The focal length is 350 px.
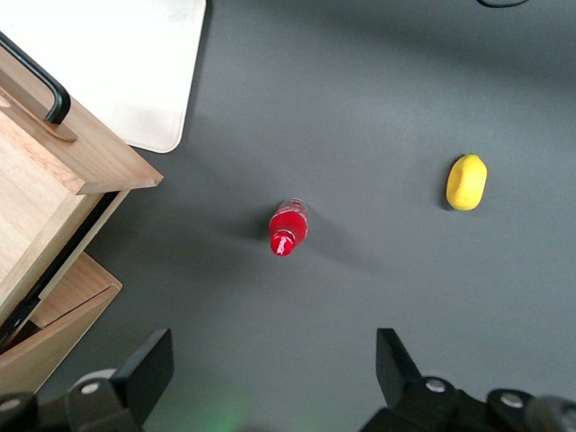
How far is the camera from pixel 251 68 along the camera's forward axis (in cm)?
54.5

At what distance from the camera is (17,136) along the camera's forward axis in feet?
0.906

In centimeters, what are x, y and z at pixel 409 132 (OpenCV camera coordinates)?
(18.5, -13.2, 54.7)

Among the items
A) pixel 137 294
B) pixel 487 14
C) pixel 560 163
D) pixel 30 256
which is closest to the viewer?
pixel 30 256

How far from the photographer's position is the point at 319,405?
2.159ft

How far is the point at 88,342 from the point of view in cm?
66.8

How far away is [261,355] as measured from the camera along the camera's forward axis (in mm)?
646

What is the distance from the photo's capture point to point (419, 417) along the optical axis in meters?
0.084

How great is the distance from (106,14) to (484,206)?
67.9 centimetres

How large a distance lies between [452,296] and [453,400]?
1.848ft

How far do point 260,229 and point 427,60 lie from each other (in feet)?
1.228

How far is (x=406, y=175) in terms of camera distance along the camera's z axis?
56.0 centimetres

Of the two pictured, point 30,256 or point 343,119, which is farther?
point 343,119

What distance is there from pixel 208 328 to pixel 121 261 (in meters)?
0.202

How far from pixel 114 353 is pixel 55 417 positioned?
26.43 inches

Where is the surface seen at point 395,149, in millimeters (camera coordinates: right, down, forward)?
(165, -106, 553)

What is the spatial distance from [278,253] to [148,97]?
36.1cm

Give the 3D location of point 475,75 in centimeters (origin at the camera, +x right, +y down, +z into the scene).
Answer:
(27.9, -21.5, 52.3)

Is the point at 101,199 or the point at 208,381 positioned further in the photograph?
the point at 208,381

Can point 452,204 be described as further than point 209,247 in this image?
No

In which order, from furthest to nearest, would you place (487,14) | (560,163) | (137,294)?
(137,294)
(560,163)
(487,14)

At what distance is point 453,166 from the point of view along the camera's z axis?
0.551m

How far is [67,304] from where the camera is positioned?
519mm
